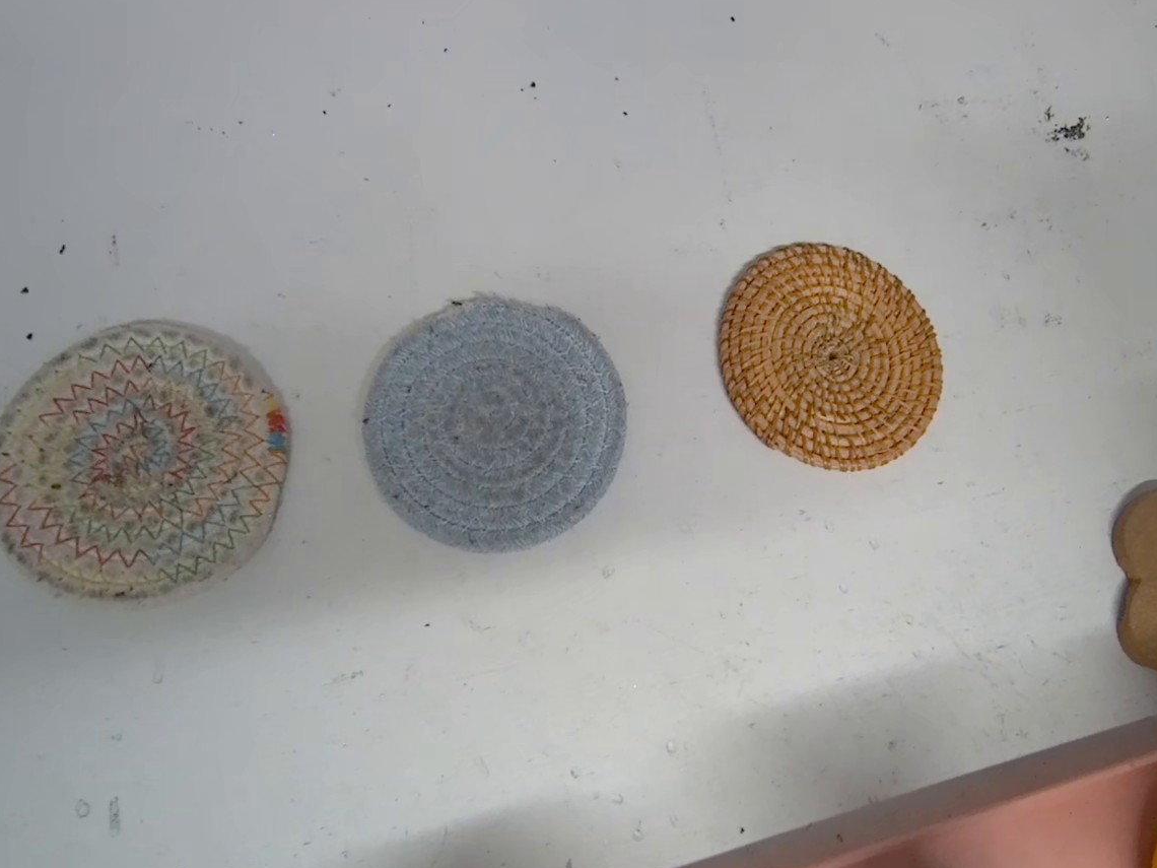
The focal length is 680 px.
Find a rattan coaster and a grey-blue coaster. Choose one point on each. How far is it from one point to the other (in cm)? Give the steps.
Rattan coaster: pixel (142, 431), depth ≈ 26.2 cm
Grey-blue coaster: pixel (494, 415), depth ≈ 28.5 cm
Gap in the image plane ≈ 13.1 cm
Depth gap = 28.5 - 26.2 = 2.3 cm
Straight-line distance = sqrt(gap in the image plane^2 + depth gap^2) = sqrt(13.1^2 + 2.3^2) = 13.3 cm
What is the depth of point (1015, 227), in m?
0.356
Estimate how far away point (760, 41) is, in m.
0.362
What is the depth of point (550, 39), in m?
0.343
